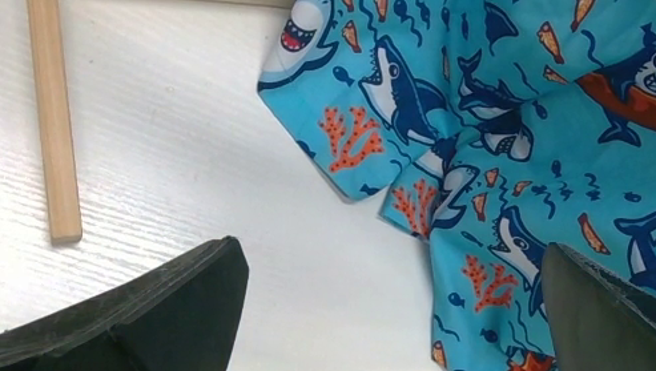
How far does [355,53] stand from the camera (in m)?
0.36

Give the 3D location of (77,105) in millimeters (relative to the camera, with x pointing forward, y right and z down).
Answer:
(308, -123, -40)

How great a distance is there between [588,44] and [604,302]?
22.4 centimetres

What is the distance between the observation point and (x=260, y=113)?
1.143 feet

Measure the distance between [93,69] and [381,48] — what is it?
16.5 centimetres

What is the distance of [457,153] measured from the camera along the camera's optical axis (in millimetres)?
390

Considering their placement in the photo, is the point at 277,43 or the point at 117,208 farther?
the point at 277,43

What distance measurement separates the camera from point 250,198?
336 mm

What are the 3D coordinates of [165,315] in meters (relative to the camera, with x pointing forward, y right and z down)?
(0.108, -0.028, 0.023)

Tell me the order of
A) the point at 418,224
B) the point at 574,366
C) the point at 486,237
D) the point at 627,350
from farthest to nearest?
the point at 418,224 → the point at 486,237 → the point at 574,366 → the point at 627,350

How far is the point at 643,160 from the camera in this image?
11.36 inches

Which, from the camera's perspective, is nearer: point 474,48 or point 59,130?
point 59,130

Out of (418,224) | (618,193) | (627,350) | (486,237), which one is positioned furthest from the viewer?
(418,224)

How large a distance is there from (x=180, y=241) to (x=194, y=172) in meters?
0.04

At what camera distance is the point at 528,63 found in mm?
312

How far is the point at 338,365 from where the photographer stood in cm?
34.0

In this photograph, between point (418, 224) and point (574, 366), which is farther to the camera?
point (418, 224)

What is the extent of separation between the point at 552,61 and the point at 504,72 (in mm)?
37

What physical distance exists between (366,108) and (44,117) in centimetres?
17.3

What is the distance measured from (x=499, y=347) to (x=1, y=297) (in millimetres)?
279

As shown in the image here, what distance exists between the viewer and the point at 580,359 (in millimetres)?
106

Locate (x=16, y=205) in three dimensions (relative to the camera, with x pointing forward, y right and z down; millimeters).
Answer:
(289, -142, 9)

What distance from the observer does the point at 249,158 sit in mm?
341
